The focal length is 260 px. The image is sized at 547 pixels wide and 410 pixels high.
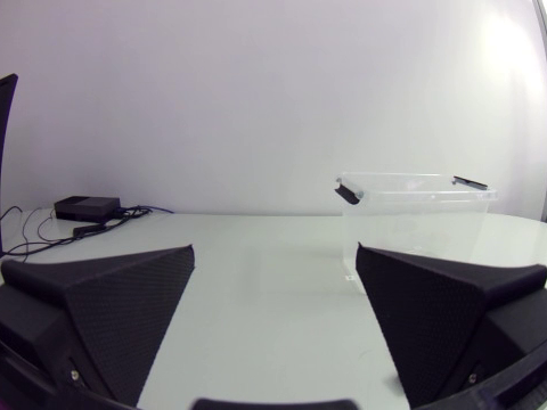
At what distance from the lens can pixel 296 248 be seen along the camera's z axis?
1.892 ft

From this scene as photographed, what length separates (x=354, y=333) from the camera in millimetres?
307

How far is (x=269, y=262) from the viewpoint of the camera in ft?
1.67

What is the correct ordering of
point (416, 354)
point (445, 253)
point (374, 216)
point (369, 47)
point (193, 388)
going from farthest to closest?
point (369, 47) → point (445, 253) → point (374, 216) → point (193, 388) → point (416, 354)

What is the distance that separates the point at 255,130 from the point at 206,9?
438mm

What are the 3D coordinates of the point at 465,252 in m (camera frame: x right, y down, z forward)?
(0.357, 0.096, 0.380)

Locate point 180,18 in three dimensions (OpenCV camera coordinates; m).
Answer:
(-0.301, -0.590, 0.630)

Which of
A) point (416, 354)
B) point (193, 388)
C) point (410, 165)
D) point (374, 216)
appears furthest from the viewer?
point (410, 165)

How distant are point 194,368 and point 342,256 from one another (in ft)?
1.22

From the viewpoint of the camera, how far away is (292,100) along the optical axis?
71.8 cm

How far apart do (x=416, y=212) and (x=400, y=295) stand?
0.31 meters

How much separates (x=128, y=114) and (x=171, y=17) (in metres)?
0.35

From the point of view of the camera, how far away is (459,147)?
75.2cm

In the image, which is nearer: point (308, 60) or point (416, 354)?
point (416, 354)

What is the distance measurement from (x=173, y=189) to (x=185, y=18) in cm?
56.7

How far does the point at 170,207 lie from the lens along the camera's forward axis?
813 mm

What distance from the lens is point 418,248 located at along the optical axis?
1.196ft

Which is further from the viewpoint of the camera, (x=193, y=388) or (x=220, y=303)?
(x=220, y=303)

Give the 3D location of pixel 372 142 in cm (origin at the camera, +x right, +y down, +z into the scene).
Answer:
(31.1, -19.2, 75.4)

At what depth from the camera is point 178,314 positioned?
0.34 metres

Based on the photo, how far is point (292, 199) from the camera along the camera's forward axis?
0.81 m

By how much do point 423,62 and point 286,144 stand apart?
1.844 ft

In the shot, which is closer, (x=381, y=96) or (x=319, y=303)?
(x=319, y=303)
